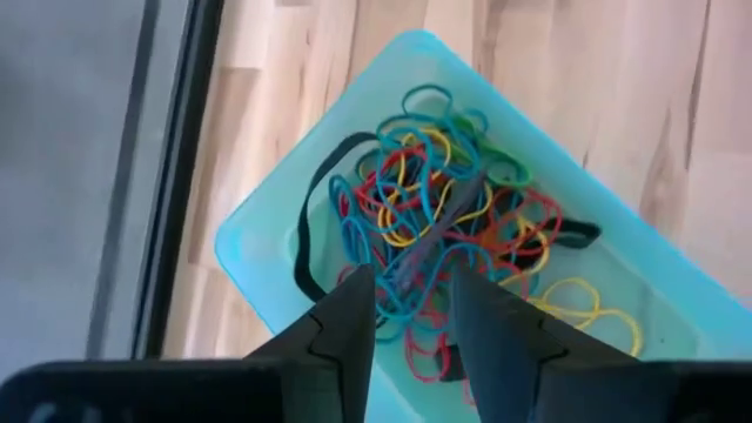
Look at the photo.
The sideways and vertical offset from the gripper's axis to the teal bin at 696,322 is 17.2 centimetres right and 7.7 centimetres down.
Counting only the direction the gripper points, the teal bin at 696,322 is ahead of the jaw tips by 8.7 centimetres.
